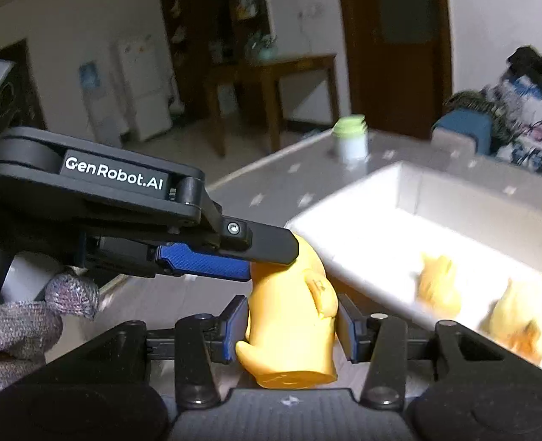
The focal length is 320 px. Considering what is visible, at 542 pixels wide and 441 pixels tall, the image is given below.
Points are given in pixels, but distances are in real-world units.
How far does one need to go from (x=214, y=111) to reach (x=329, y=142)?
2.246 metres

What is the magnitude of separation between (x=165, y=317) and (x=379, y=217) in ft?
0.909

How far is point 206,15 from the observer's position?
3.253 metres

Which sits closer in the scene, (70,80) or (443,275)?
(443,275)

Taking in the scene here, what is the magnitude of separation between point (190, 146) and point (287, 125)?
1075 mm

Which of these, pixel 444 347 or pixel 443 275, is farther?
pixel 443 275

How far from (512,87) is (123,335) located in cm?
175.3

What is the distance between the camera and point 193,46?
366.9 cm

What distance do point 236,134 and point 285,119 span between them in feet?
1.968

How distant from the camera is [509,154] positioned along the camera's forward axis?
3.762 ft

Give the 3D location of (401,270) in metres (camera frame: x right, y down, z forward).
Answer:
(0.134, 0.052, 0.303)

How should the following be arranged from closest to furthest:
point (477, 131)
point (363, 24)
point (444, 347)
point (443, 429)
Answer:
1. point (443, 429)
2. point (444, 347)
3. point (477, 131)
4. point (363, 24)

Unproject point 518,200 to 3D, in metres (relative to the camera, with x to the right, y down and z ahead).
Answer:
(0.378, -0.033, 0.376)

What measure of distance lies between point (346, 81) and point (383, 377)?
8.428ft

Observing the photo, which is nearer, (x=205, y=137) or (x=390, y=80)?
(x=390, y=80)

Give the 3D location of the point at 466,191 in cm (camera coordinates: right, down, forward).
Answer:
(21.7, -3.3, 30.2)

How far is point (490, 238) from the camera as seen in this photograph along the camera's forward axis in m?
0.293

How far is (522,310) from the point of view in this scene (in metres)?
0.171

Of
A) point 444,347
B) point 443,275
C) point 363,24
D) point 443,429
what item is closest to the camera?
point 443,429

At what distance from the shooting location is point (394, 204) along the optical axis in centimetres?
38.8

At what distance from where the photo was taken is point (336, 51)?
7.246ft

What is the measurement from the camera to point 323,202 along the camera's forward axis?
1.017 ft

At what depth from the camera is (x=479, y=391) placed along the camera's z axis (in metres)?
0.047
